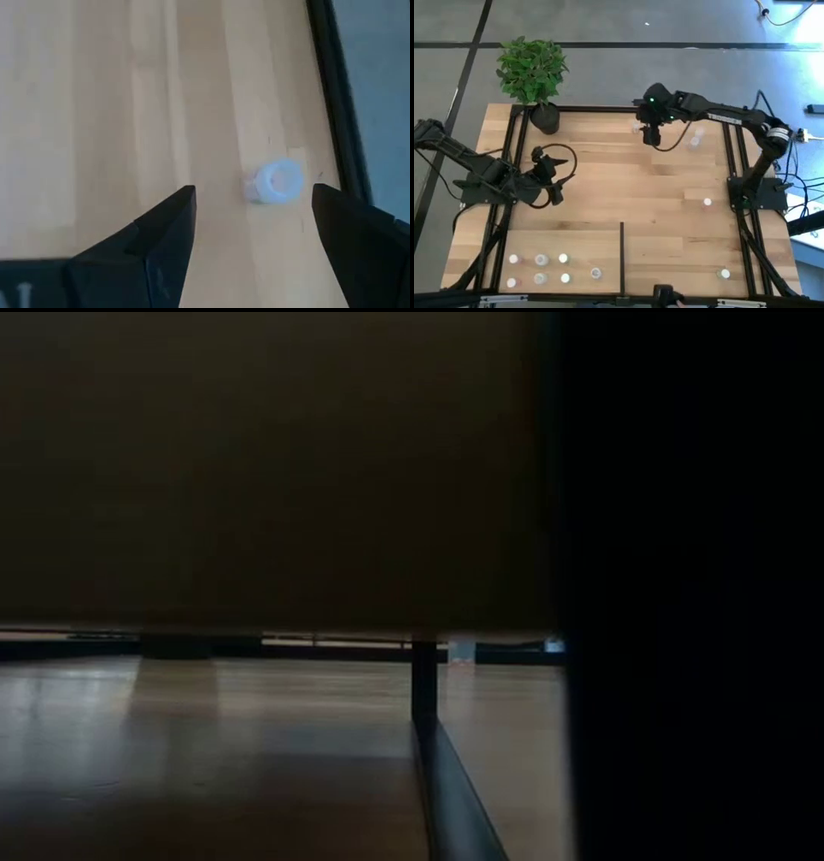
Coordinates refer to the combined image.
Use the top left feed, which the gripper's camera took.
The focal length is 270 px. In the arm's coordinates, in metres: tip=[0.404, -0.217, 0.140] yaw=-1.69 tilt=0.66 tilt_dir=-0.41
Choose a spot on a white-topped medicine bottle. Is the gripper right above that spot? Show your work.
White-topped medicine bottle: pixel (276, 182)
Where the gripper would land: (210, 215)
Gap right in the picture ~ 0.040 m
Gap up in the picture ~ 0.022 m
Picture right, in the arm's axes = (cos(yaw), sin(yaw)) = (cos(-1.69), sin(-1.69)) = (-0.119, -0.993)
Picture up, in the arm's axes = (-sin(yaw), cos(yaw)) = (0.993, -0.119)
Move = gap right * picture right + gap up * picture up = 0.040 * (-0.119, -0.993) + 0.022 * (0.993, -0.119) = (0.017, -0.042) m
Goal = tip + move = (0.404, -0.217) + (0.017, -0.042) = (0.421, -0.259) m
Distance to move = sqrt(0.017**2 + (-0.042)**2) = 0.045 m
Lined up (within 0.02 m)? 0.045 >= 0.02, so no
